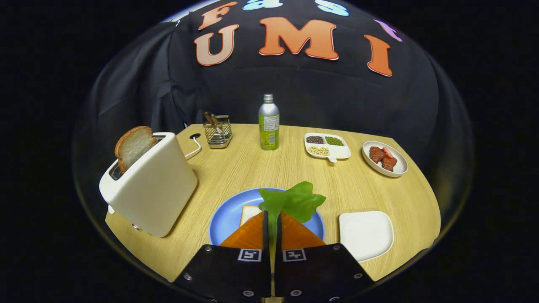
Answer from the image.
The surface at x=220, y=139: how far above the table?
It's 0.038 m up.
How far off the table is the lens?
The camera is at 0.256 m.
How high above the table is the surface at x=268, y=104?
It's 0.173 m up.
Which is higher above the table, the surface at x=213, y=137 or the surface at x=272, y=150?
It's the surface at x=213, y=137.
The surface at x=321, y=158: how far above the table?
It's 0.000 m up.
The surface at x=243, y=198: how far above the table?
It's 0.022 m up.
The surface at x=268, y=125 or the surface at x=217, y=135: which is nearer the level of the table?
It's the surface at x=217, y=135.
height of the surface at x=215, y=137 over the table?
It's 0.045 m up.
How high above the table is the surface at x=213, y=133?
Its height is 0.062 m.
